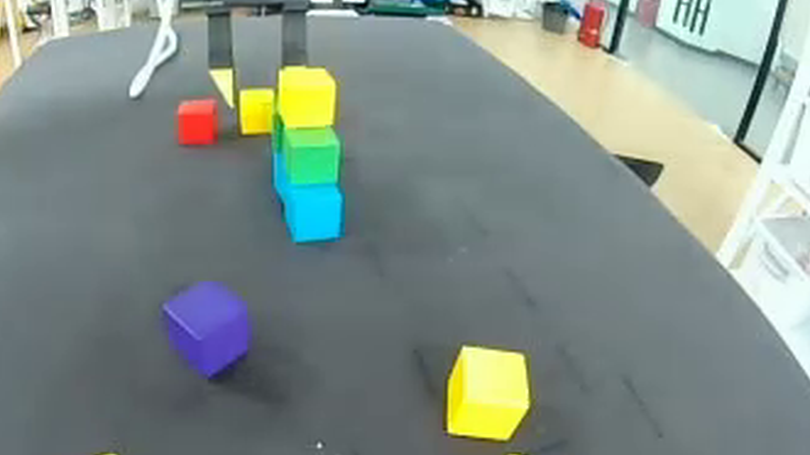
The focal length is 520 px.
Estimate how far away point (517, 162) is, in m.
0.421
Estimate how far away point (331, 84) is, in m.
0.298
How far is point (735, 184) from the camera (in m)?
2.050
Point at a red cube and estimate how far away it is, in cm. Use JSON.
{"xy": [199, 116], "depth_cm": 40.1}
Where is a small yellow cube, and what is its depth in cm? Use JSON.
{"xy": [253, 99], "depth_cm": 42.4}
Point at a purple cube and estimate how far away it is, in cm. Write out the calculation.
Location: (204, 319)
Endpoints: (187, 291), (234, 362)
Apparent size = √((234 - 187)² + (362 - 291)²) = 85 px
Actual size ≈ 4.1 cm
Depth = focal length · actual size / apparent size = 520 · 4.1 / 85 = 25.1 cm
